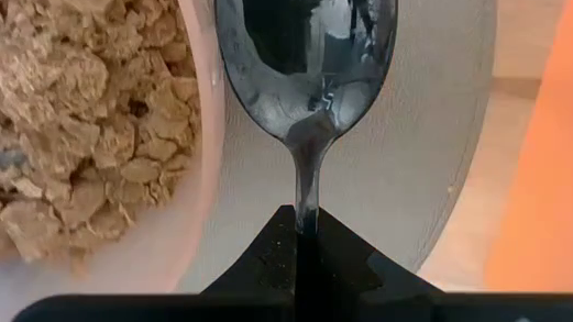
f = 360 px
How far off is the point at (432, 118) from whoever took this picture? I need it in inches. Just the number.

5.7

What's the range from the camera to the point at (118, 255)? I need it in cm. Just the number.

13.9

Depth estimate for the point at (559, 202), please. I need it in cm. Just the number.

15.3

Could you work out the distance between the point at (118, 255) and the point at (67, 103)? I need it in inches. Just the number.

2.5

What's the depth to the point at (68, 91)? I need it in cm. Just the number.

11.0

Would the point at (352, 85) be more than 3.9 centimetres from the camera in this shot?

yes

